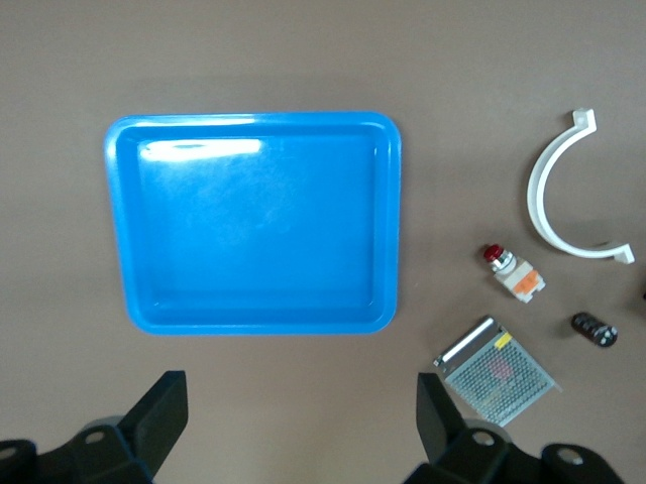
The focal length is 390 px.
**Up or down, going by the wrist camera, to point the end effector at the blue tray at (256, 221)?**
Up.

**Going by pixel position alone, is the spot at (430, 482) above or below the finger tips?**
Below.

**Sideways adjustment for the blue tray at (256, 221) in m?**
Left: 0.076 m.

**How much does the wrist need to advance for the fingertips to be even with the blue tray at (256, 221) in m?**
0.327 m.

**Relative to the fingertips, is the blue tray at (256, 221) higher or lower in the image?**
Higher.

